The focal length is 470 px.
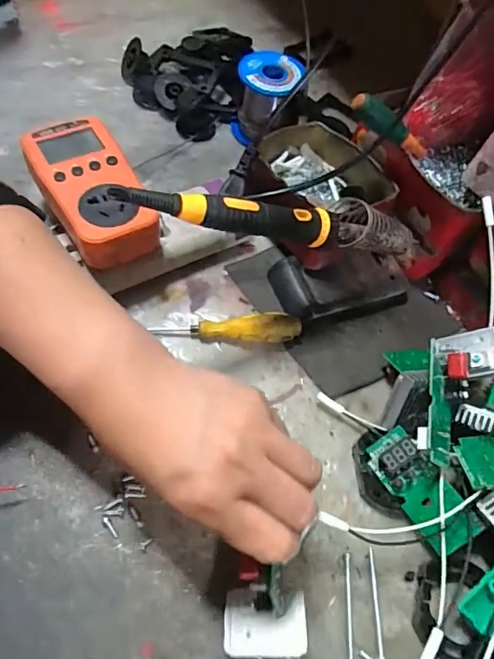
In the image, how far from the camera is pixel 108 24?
0.545 m

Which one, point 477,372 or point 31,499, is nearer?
point 31,499

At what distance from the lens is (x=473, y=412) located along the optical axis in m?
0.319

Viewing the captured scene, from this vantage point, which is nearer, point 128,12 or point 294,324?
point 294,324

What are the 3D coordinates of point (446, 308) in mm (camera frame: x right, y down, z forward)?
(171, -17, 417)

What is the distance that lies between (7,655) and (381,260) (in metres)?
0.385

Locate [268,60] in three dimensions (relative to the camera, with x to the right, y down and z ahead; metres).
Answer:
(0.019, -0.251, 0.458)

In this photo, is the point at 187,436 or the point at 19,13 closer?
the point at 187,436

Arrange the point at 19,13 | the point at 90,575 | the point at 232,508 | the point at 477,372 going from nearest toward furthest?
1. the point at 232,508
2. the point at 90,575
3. the point at 477,372
4. the point at 19,13

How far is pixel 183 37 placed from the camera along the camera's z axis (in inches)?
20.85

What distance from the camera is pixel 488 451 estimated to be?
1.042ft

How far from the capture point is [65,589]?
265 millimetres

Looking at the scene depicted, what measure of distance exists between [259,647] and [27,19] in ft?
2.048

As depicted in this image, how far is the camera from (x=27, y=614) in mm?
256

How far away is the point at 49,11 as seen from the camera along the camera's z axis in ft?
1.787

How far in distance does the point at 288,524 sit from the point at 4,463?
0.638 feet

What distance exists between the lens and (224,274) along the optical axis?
40.0cm

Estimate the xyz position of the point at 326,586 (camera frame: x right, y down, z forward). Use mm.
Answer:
(50, 162, 291)

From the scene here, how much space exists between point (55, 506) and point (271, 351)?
189 mm

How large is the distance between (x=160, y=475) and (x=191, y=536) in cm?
11.0

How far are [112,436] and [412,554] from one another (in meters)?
0.217

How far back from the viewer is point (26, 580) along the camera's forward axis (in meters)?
0.265

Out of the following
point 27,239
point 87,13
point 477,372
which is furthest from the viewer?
point 87,13
